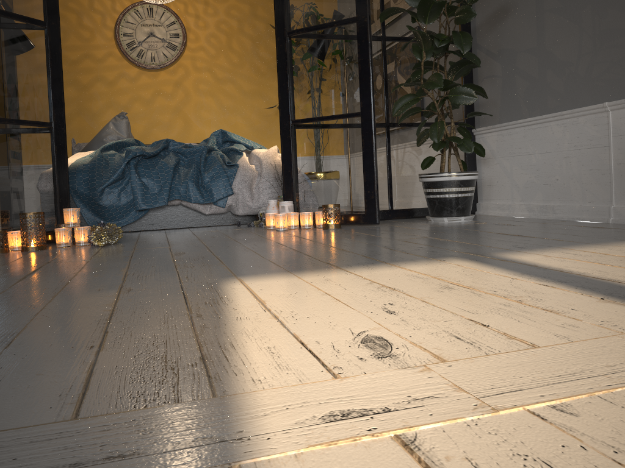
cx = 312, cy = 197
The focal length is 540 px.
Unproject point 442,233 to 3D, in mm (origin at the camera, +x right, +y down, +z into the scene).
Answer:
(616, 170, 2552)

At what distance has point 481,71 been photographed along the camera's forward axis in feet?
12.1

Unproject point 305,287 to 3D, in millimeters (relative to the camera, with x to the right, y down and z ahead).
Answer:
(-17, 225, 1343)

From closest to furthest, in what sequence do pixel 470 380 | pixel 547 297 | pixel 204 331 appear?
1. pixel 470 380
2. pixel 204 331
3. pixel 547 297

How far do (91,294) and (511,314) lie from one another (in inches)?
39.6

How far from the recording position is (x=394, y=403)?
24.1 inches

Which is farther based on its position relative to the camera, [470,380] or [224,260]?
[224,260]

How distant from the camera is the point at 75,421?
1.97 feet

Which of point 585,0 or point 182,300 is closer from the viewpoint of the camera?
point 182,300

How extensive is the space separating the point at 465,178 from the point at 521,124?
533 mm

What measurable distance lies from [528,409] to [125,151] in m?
3.64

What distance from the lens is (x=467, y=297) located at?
1.15 metres

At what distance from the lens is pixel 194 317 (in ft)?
3.56

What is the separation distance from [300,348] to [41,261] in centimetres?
172

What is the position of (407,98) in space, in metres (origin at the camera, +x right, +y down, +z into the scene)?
(0.55, -0.57, 3.13)

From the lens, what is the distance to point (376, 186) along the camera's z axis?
3.13 m

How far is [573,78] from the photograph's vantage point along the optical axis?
114 inches

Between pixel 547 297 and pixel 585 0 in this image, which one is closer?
pixel 547 297

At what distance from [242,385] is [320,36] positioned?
2.86m

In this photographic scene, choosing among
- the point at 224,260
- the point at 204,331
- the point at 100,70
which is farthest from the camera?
the point at 100,70

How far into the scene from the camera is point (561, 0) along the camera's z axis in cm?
296

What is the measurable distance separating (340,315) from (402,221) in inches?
96.8

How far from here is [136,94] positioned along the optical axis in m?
5.70
